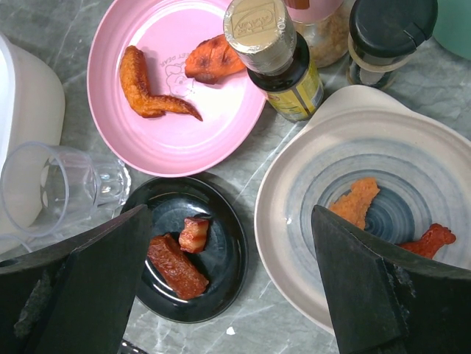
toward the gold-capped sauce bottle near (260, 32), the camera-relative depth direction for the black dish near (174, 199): closer
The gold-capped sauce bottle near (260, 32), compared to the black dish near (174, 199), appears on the right side in the image.
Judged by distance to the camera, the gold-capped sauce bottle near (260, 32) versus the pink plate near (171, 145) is closer.
